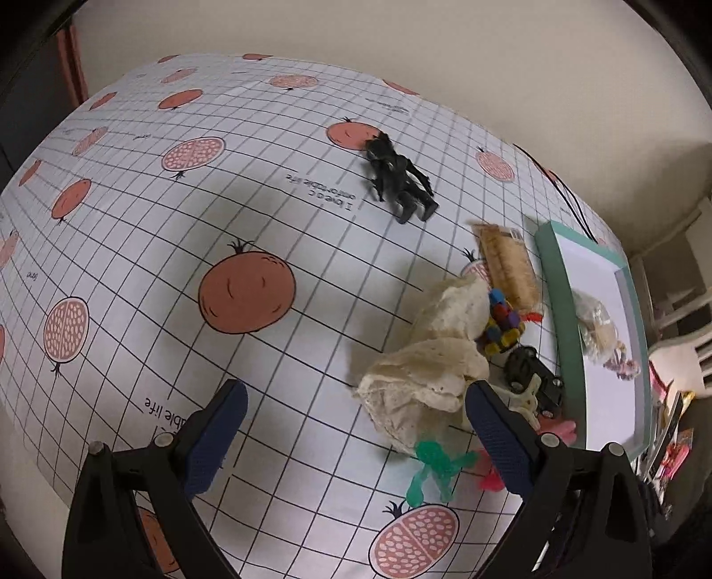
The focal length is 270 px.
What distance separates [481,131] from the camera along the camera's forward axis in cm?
34.1

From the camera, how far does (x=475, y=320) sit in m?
0.15

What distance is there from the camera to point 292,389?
16.1 cm

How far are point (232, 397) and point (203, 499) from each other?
0.343 feet

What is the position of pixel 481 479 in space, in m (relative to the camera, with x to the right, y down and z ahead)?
(0.095, 0.129, 0.159)

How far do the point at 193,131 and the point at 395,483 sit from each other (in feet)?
1.28

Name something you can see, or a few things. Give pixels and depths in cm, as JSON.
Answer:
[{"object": "black spider toy", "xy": [400, 177], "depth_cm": 21.9}, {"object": "tray", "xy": [560, 311], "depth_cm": 21.7}]

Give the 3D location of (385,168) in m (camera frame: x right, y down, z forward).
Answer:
(0.028, -0.123, 0.221)

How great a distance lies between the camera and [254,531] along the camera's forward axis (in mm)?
120

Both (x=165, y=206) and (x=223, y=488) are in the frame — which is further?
(x=165, y=206)

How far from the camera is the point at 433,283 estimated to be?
0.688 feet

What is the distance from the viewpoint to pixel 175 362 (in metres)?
0.15

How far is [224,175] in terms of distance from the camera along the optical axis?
0.21 metres

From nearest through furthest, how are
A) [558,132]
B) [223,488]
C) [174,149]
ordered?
[223,488], [174,149], [558,132]

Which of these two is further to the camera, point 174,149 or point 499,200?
point 499,200

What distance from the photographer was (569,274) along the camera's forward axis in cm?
25.4

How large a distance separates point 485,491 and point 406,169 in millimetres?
285

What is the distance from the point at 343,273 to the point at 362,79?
1.207 ft
